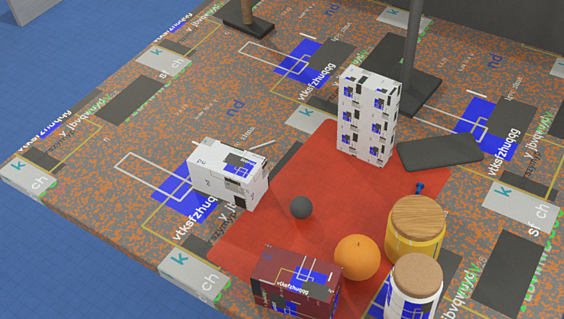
What is the depth value of the box at (x=296, y=284)? Tell me briefly.
=> Roughly 80.6 cm from the viewpoint.
Depth of pixel (x=160, y=123) from the viewer? Tell me briefly.
=> The camera is 115.0 cm from pixel (x=160, y=123).
Relative to pixel (x=347, y=248), how far back does pixel (x=204, y=121) sit? Tell me briefly.
=> 28.8 cm.
What's the distance to the jar at (x=414, y=288) from the camera position? Tell me briefly.
=> About 73.2 cm from the camera.
If I'm looking through this camera, how far away is pixel (x=384, y=137)? Tell me briefly.
=> I'd estimate 98.3 cm.
Is the distance from the camera to pixel (x=26, y=128) greater than the distance to pixel (x=363, y=231)? (yes/no)
=> yes
Judging from the image, how far is the jar at (x=414, y=288) from the box at (x=296, y=284)? Tell me briefly.
=> About 16.7 cm.
From the camera, how far is pixel (x=11, y=286)? Tell me briefly.
=> The depth is 196.3 cm.
